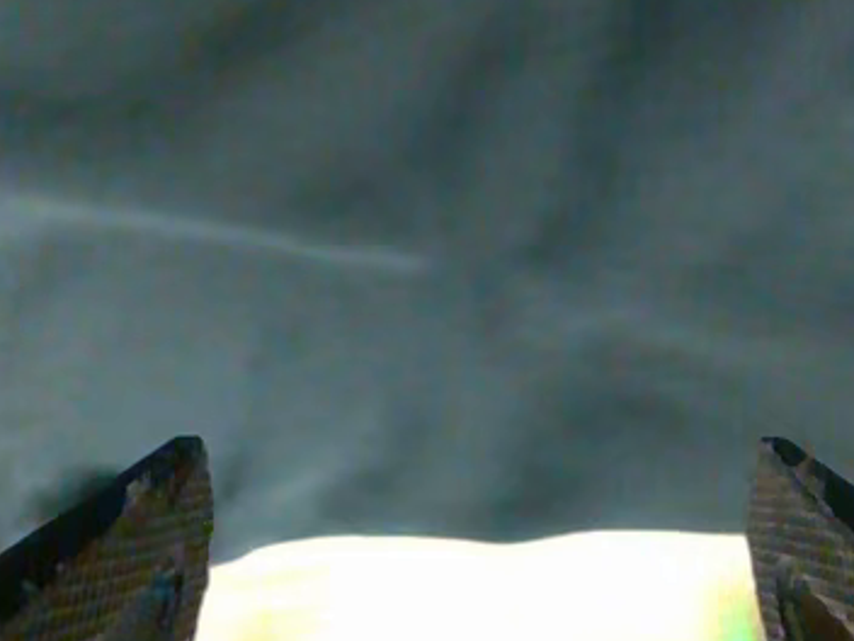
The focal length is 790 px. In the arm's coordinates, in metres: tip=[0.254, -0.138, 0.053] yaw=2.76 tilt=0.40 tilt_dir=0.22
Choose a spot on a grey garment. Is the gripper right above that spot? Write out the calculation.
Grey garment: pixel (476, 142)
Spot straight below the gripper: (600, 192)
Error right in the image ≈ -0.025 m
Error up in the image ≈ 0.005 m
Image right, in the arm's axes = (cos(yaw), sin(yaw)) = (cos(2.76), sin(2.76)) = (-0.928, 0.372)
Image up, in the arm's axes = (-sin(yaw), cos(yaw)) = (-0.372, -0.928)
Move = error right · image right + error up · image up = -0.025 · (-0.928, 0.372) + 0.005 · (-0.372, -0.928) = (0.021, -0.014) m
Target = tip + move = (0.254, -0.138) + (0.021, -0.014) = (0.275, -0.152) m
Distance to move = √(0.021² + (-0.014)²) = 0.025 m
Lined up (within 0.02 m)? 0.025 ≥ 0.02, so no
